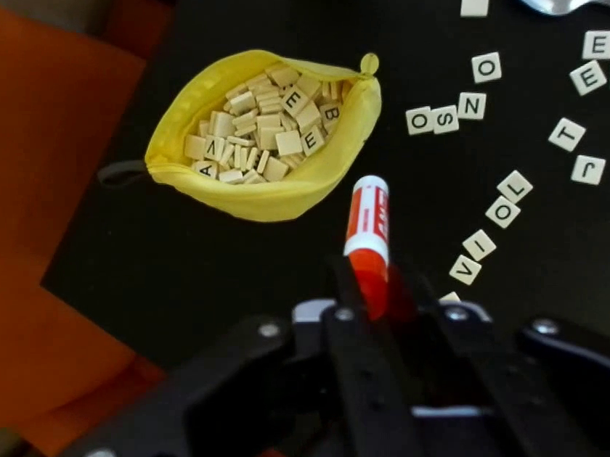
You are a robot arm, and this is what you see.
Is the gap between the camera and the spot at (x=144, y=51) smaller than 100 cm?
=> Yes.
At which pixel can you see the yellow banana-shaped pouch, and how far away, in centimeters?
=> (x=274, y=195), 39.9 cm
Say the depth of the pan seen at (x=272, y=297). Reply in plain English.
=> I don't see a pan.
